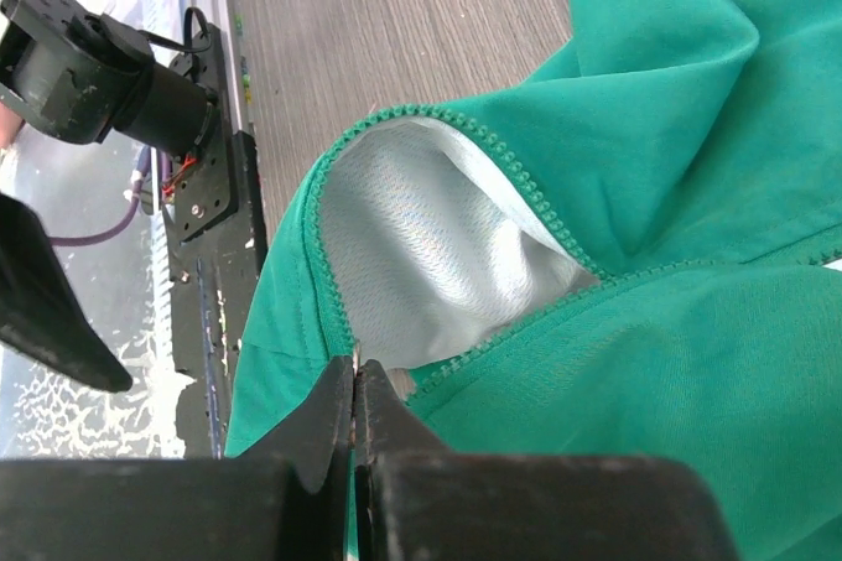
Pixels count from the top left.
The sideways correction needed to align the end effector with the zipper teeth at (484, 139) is 3.7 centimeters to the right.
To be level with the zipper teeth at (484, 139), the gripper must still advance 5.1 centimeters.
